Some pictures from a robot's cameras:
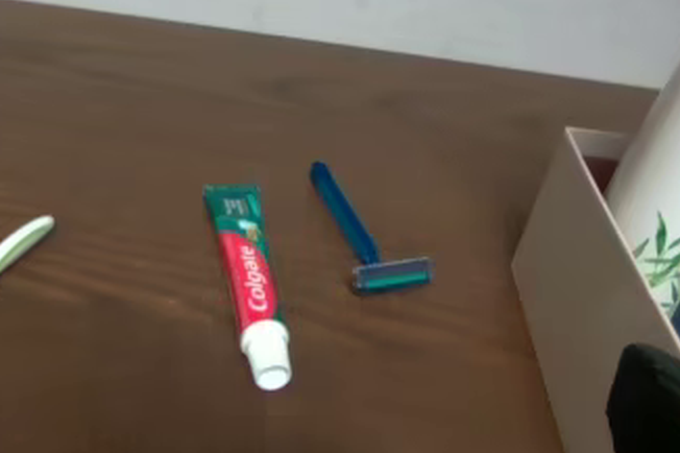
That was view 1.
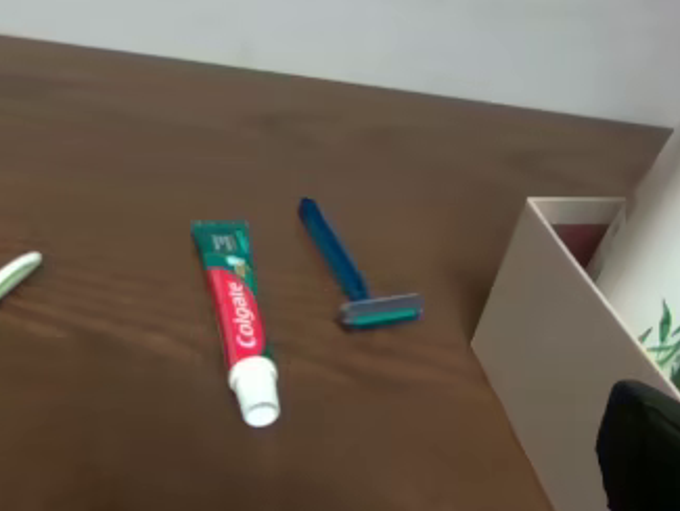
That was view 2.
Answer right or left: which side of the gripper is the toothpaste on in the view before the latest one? Left.
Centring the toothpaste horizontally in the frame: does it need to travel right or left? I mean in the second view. Right.
